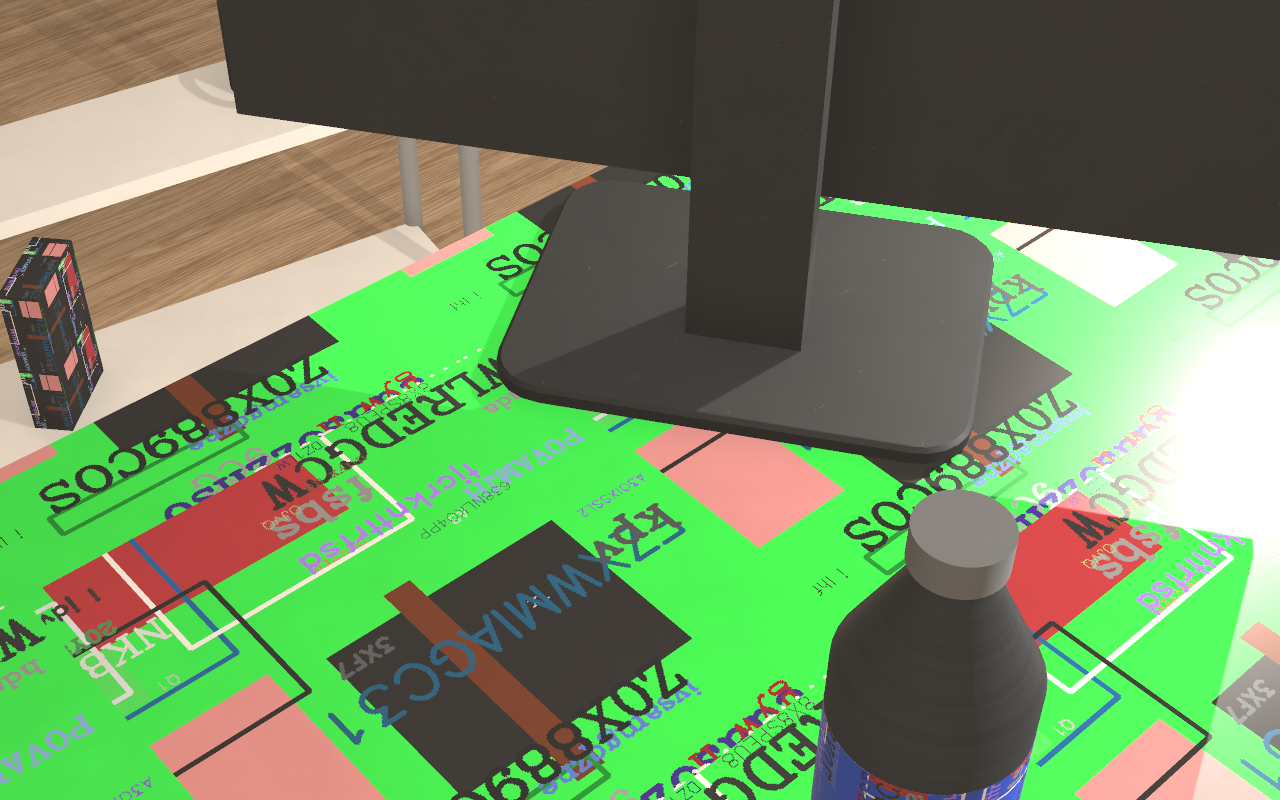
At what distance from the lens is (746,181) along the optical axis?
783 millimetres

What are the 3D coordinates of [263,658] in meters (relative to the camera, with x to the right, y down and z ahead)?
(-0.148, 0.102, 0.711)

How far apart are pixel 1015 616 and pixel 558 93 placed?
1.247 feet

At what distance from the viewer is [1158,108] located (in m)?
0.745

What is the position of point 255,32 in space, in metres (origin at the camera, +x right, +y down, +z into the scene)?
(-0.175, -0.167, 0.822)

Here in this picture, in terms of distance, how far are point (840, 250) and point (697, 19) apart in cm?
19.5

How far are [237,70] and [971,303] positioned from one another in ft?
1.192

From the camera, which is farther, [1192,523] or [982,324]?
[982,324]

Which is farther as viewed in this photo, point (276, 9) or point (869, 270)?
point (869, 270)

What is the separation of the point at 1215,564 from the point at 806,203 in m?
0.230

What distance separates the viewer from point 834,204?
0.942 meters

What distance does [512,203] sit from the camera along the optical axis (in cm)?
211.4

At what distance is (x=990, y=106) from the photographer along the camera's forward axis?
76.2cm

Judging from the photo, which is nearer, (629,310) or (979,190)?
(979,190)

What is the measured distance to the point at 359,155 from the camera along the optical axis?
2183mm

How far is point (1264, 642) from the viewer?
0.723m

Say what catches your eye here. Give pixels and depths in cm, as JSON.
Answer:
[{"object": "bottle", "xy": [935, 669], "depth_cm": 50.7}]

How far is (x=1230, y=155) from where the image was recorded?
75.2cm
